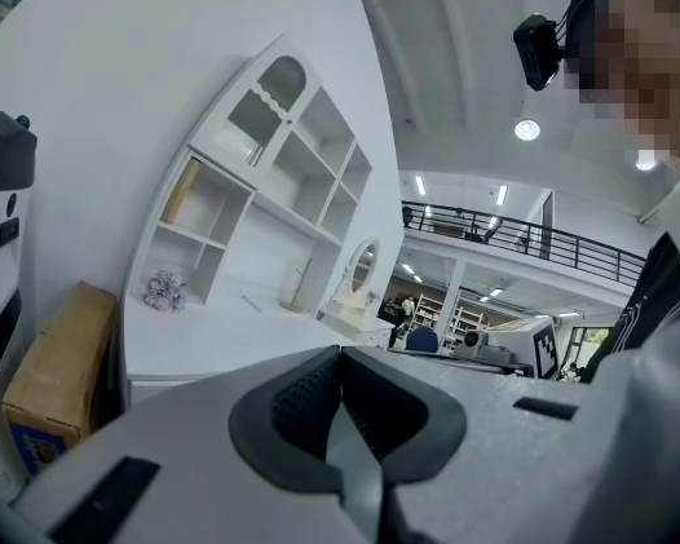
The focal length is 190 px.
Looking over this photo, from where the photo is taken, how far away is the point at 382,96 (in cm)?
154.6

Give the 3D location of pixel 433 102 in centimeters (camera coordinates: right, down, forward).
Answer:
(212.4, -371.2, 317.2)

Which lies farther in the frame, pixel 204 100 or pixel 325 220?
pixel 325 220

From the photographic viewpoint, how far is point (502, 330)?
0.557ft

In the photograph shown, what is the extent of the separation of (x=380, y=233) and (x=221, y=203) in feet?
5.983

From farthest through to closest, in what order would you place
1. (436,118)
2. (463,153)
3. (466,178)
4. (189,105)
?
(466,178), (463,153), (436,118), (189,105)

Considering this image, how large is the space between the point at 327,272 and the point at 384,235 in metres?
1.373

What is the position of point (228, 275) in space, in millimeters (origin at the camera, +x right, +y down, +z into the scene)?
(-586, 28, 942)

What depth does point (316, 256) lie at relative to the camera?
1310mm

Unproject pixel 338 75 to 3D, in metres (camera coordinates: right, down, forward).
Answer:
(-0.007, -1.447, 1.035)

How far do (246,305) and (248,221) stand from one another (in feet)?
1.440

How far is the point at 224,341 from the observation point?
522 millimetres

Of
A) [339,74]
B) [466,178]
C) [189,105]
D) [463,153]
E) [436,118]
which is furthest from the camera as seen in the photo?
[466,178]

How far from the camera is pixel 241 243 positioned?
3.130 feet

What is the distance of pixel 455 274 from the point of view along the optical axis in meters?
4.123

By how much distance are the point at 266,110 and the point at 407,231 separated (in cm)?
465.5

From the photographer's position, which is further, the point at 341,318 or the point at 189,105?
the point at 341,318

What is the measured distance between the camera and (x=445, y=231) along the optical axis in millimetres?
4617

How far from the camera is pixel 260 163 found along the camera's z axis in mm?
643

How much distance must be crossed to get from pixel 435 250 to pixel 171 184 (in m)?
4.869

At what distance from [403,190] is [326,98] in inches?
209.81

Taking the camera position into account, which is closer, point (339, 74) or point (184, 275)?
point (184, 275)

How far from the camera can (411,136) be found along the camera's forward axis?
428.5cm
